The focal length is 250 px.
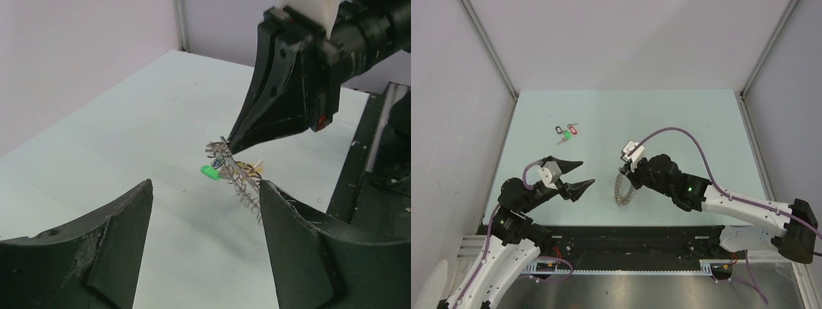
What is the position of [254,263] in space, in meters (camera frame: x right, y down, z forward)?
(0.072, 0.166, 0.389)

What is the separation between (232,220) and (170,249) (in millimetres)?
115

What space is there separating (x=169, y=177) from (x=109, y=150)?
0.580 ft

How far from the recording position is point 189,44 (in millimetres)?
1001

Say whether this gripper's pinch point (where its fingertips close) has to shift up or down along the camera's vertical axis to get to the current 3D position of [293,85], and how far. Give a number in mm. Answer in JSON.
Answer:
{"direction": "up", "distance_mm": 75}

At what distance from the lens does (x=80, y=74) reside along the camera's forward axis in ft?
2.28

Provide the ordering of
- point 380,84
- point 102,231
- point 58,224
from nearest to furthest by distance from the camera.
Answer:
1. point 102,231
2. point 58,224
3. point 380,84

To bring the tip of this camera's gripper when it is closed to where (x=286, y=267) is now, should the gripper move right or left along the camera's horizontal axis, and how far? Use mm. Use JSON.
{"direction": "right", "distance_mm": 34}

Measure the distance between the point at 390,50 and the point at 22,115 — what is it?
2.378 ft

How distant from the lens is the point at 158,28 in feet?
2.88

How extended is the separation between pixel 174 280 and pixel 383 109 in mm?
636

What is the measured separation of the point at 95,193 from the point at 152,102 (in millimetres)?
321

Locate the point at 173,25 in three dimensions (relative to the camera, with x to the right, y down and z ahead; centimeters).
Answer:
(-12.8, -49.2, 93.8)

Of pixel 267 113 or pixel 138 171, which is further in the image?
pixel 138 171

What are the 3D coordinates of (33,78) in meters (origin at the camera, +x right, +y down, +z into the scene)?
(-0.420, -0.188, 0.599)

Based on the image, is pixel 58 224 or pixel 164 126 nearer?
pixel 58 224

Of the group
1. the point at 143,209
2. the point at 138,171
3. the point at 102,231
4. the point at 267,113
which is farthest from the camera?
the point at 138,171

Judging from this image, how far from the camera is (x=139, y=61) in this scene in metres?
0.86

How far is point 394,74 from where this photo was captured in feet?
2.27

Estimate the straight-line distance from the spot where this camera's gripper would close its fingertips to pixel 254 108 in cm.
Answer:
11.1

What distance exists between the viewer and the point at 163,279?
0.38 metres

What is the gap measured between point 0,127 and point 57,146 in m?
0.13

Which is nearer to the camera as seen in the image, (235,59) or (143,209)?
(143,209)

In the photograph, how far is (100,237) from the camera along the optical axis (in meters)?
0.08

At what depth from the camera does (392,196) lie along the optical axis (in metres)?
0.45

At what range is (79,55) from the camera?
0.67 meters

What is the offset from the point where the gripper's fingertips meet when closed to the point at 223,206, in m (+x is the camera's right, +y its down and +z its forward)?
(0.030, 0.075, 0.314)
